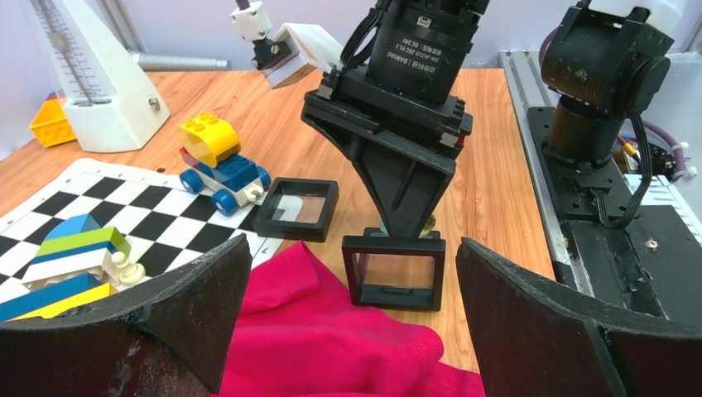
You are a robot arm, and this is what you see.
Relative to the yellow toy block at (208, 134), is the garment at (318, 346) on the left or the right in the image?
right
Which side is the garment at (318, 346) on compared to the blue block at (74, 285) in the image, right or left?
right
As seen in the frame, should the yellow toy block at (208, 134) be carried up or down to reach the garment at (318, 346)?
down
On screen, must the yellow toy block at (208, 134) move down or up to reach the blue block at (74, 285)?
down
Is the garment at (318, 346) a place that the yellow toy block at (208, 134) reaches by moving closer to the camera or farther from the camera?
closer
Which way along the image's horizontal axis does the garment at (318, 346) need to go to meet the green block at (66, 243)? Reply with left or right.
left
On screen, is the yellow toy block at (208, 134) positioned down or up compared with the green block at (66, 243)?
up
